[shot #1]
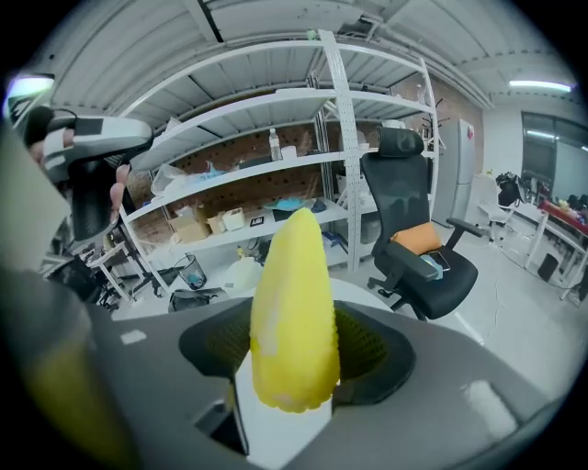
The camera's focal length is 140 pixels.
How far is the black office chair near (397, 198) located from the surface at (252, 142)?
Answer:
roughly 1351 mm
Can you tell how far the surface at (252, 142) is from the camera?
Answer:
Somewhere near 1220 mm.
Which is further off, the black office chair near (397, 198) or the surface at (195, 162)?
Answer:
The surface at (195, 162) is more distant.
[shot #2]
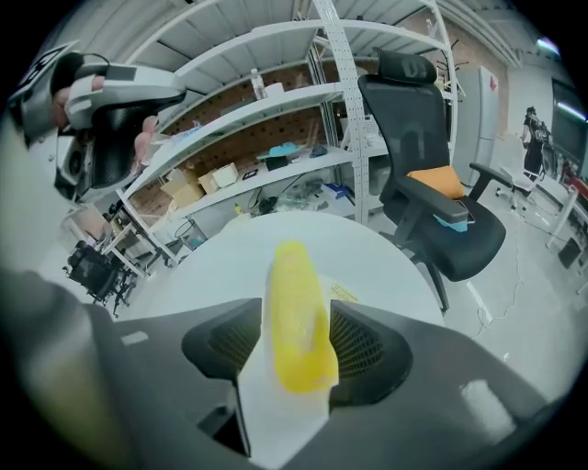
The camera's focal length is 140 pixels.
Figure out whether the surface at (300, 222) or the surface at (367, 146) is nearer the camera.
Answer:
The surface at (300, 222) is in front.
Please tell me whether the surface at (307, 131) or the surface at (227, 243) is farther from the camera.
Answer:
It would be the surface at (307, 131).
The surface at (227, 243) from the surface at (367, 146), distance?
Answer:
Somewhere around 918 mm.
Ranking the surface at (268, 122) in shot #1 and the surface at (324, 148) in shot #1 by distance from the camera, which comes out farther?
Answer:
the surface at (324, 148) in shot #1
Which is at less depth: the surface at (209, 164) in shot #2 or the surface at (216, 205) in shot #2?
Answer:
That would be the surface at (209, 164) in shot #2.
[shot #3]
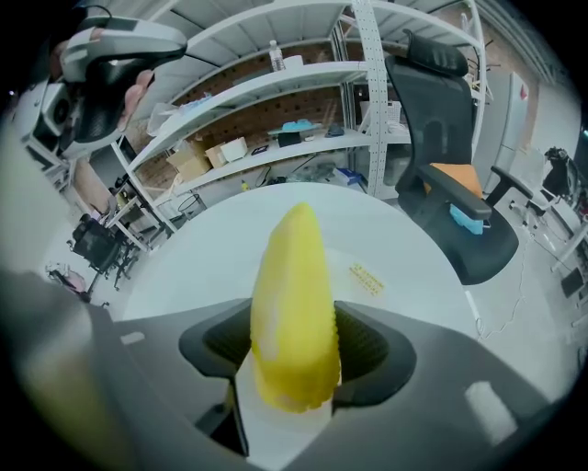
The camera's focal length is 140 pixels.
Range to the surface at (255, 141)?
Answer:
I'd estimate 1198 mm.
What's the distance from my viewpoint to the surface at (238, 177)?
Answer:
Around 1403 mm.
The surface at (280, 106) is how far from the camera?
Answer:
About 968 mm from the camera.
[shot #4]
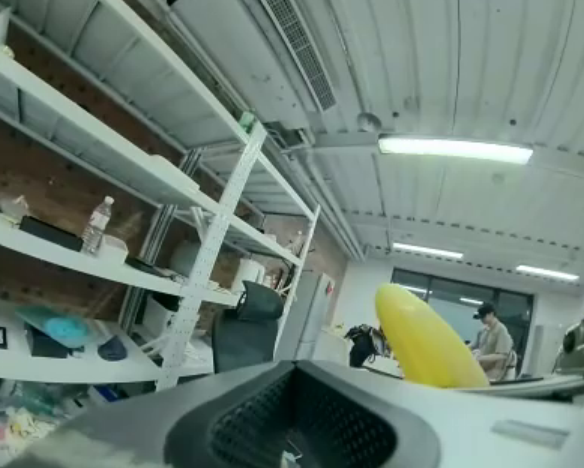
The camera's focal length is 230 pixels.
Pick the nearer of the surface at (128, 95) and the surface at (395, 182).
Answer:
I'd say the surface at (128, 95).
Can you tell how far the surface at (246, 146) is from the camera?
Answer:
I'd estimate 1135 mm.
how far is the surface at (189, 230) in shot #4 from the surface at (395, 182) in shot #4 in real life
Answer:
About 2341 mm apart.
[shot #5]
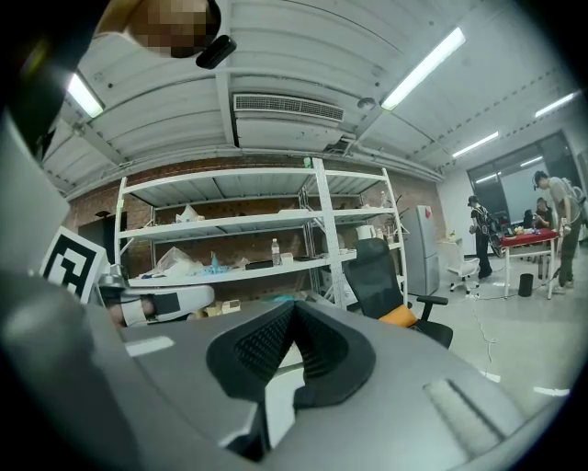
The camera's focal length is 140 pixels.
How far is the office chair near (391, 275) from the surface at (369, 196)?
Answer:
It comes to 1609 mm.
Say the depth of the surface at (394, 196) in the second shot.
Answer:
About 556 mm from the camera.
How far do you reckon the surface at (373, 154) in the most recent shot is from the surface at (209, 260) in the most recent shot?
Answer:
They're about 2754 mm apart.
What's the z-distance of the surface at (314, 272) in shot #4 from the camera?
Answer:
I'd estimate 2476 mm.
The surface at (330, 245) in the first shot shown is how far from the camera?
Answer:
Maybe 1273 mm.
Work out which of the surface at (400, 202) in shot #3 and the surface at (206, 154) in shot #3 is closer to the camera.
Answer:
The closer one is the surface at (400, 202) in shot #3.
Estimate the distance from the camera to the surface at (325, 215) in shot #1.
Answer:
994 mm.
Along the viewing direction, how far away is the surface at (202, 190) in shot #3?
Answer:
Depth: 1500 mm.
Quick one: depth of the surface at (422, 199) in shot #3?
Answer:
That's 443 mm.
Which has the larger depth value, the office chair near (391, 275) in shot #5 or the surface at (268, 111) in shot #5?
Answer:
The farther one is the surface at (268, 111) in shot #5.
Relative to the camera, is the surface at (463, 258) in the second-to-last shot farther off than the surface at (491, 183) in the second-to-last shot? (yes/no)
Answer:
Yes.
